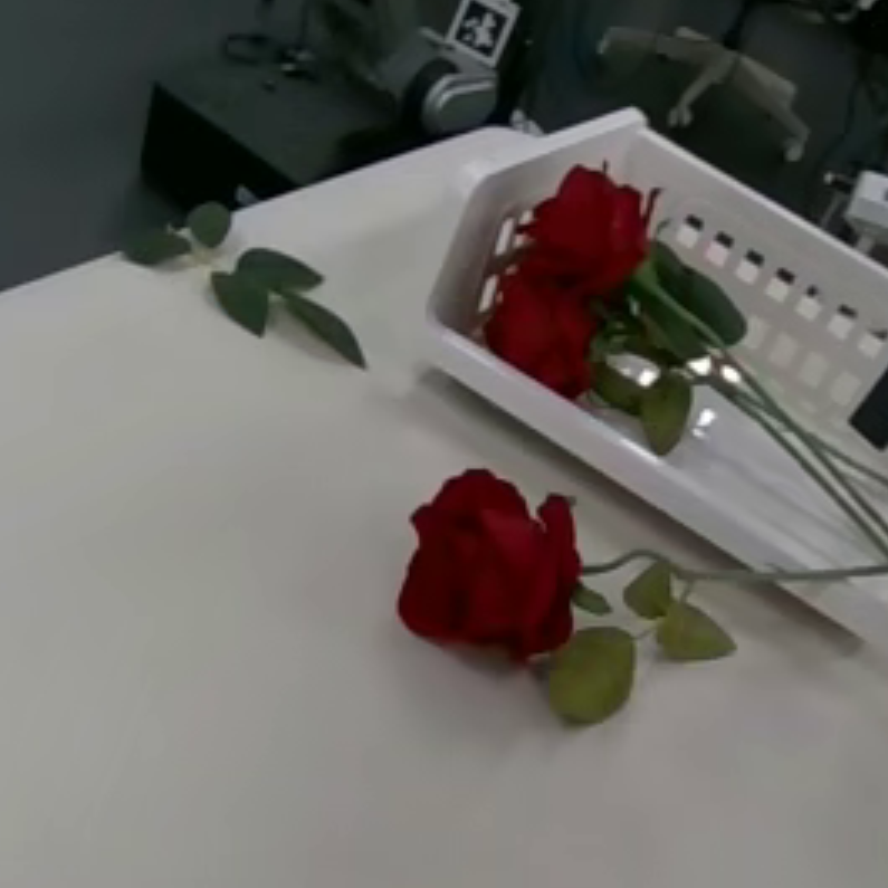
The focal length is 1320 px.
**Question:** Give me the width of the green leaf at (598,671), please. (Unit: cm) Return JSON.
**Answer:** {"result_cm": 4.0}

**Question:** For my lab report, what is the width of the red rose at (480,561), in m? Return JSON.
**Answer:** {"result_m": 0.073}

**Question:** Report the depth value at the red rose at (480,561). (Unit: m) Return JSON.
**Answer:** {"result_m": 0.584}

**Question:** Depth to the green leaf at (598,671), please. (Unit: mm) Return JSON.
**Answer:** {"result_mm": 614}

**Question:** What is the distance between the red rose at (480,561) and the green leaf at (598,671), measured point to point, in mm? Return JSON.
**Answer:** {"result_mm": 79}

